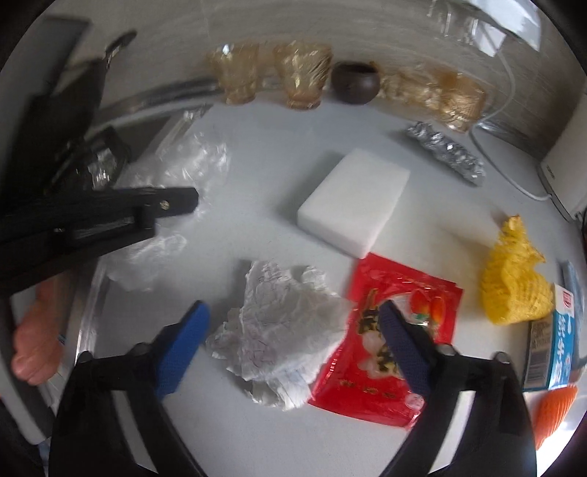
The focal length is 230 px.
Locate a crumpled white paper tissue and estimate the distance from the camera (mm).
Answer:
(279,327), 118 mm

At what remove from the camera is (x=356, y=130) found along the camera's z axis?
247 millimetres

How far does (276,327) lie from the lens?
119mm

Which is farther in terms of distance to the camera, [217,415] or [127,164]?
[127,164]

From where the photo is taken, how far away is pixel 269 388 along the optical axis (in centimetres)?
10.6

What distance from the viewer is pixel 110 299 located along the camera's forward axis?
15.5 cm

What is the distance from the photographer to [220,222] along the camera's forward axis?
0.187 metres

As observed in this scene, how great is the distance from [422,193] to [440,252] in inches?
2.54

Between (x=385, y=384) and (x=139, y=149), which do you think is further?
(x=139, y=149)

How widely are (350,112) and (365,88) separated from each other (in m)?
0.042

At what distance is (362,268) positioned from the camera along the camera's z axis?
16.1 cm

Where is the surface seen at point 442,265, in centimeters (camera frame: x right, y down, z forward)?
(12.6, 2.0, 16.1)

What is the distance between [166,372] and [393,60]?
42.5 centimetres

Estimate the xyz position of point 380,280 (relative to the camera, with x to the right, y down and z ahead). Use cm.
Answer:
(6.4, 2.8, 15.6)

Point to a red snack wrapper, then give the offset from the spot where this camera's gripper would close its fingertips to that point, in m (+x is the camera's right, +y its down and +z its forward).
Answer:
[367, 362], offset (0.047, 0.041, -0.004)

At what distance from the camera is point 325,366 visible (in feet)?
0.417

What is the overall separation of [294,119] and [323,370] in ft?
0.894

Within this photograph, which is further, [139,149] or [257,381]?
[139,149]

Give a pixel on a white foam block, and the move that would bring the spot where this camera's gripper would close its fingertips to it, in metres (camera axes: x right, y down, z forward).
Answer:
[356, 202], offset (0.048, -0.067, 0.039)

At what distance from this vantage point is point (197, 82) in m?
0.304
